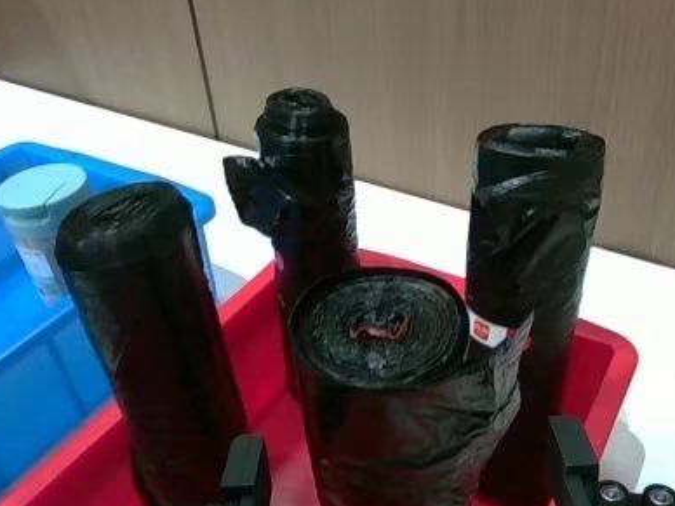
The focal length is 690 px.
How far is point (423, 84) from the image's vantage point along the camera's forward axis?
47.1 cm

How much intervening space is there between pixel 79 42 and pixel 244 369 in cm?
46.0

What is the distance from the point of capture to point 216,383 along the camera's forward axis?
251 millimetres

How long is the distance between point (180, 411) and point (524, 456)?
5.67 inches

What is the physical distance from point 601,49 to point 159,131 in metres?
0.41

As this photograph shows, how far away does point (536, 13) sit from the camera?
397mm

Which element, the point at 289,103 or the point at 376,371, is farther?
the point at 289,103

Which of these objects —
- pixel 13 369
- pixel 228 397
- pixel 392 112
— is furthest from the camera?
pixel 392 112

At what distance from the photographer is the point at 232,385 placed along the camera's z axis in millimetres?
262

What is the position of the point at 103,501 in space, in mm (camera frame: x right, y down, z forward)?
(-92, 98, 281)

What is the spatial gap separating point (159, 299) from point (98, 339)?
0.084 feet

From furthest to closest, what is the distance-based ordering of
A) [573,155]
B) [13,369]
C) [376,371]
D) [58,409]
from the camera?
1. [58,409]
2. [13,369]
3. [573,155]
4. [376,371]

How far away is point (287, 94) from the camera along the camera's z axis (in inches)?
11.42

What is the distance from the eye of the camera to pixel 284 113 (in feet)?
0.93

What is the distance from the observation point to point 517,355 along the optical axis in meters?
0.17

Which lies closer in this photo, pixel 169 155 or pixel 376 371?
pixel 376 371

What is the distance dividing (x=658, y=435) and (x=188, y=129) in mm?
476

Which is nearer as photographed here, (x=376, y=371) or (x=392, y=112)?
(x=376, y=371)

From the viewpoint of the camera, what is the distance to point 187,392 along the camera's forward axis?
0.24m

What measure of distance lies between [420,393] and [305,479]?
193 mm

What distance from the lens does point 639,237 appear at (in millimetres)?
440

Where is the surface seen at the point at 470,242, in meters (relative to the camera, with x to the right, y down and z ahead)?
(0.050, -0.004, 0.255)

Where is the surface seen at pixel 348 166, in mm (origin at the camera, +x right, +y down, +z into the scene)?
(5, -37, 288)
